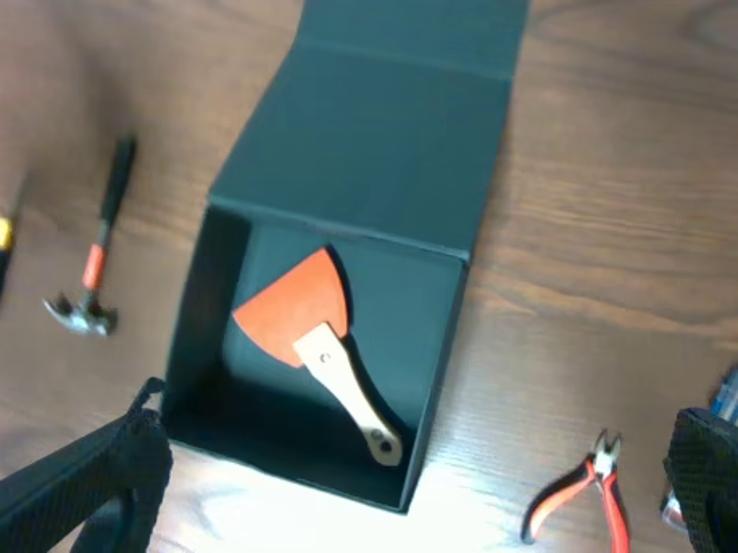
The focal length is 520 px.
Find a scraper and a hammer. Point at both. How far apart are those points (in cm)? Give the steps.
Scraper: pixel (292, 318), depth ≈ 44.1 cm
Hammer: pixel (84, 318), depth ≈ 46.7 cm
Difference in the image plane ≈ 19.4 cm
Depth difference = 46.7 − 44.1 = 2.6 cm
Total distance = √(difference in the image plane² + depth difference²) = √(19.4² + 2.6²) = 19.6 cm
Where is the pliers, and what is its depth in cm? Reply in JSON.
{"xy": [597, 469], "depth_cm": 41.3}
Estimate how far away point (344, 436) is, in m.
0.437
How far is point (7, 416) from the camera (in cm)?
48.5
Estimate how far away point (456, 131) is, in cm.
42.1
